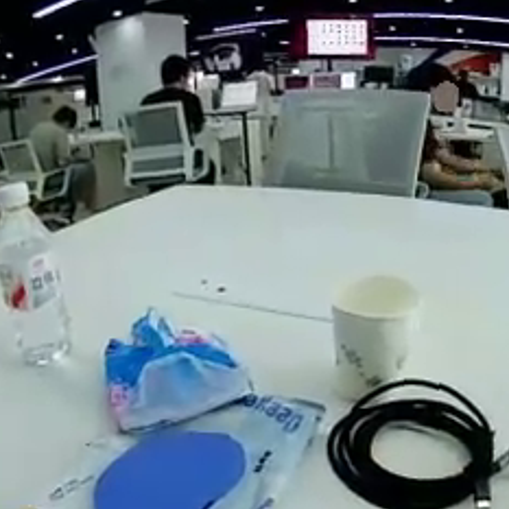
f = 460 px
What sign is the cup's horizontal offset from centre if rightward counts as positive, positive or negative?
Answer:
Positive.
In a left-to-right scan of the image, is the cup met after or before the midpoint?
Answer:
After.
